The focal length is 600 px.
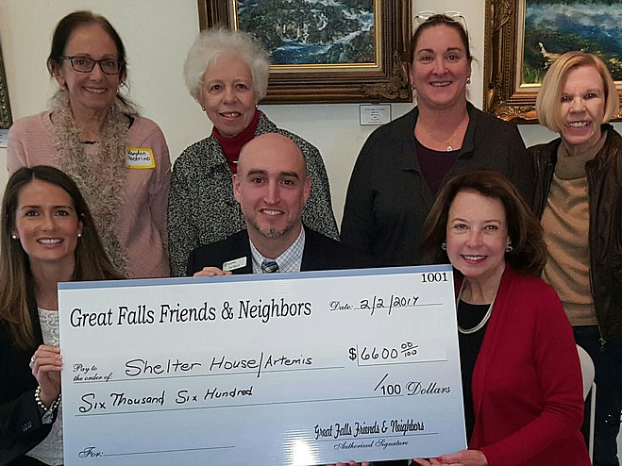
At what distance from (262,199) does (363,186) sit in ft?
2.15

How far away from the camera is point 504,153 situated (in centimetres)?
230

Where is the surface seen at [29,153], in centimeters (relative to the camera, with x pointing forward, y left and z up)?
(239, 112, 32)

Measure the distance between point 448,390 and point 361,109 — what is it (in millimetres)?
1960

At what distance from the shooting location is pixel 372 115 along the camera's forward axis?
328 centimetres

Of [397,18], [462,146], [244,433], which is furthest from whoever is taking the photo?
[397,18]

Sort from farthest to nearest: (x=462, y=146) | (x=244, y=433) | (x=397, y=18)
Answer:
1. (x=397, y=18)
2. (x=462, y=146)
3. (x=244, y=433)

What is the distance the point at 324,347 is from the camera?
1673 millimetres

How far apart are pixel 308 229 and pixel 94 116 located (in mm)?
1036

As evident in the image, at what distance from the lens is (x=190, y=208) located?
2.39m

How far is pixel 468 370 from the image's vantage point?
1763mm

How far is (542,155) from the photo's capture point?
252cm

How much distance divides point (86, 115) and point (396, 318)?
1531 millimetres

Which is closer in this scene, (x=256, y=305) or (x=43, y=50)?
(x=256, y=305)

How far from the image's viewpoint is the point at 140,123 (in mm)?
2522

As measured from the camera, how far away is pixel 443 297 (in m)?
1.69

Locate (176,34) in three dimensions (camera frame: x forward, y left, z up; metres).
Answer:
(3.23, 0.73, 1.07)

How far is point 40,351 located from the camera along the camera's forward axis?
164 cm

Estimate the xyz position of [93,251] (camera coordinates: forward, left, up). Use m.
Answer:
(2.00, 0.73, -0.06)

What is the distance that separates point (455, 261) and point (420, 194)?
544 millimetres

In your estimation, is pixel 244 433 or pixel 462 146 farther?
pixel 462 146

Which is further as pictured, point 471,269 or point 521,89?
point 521,89

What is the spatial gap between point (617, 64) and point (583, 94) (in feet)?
3.26
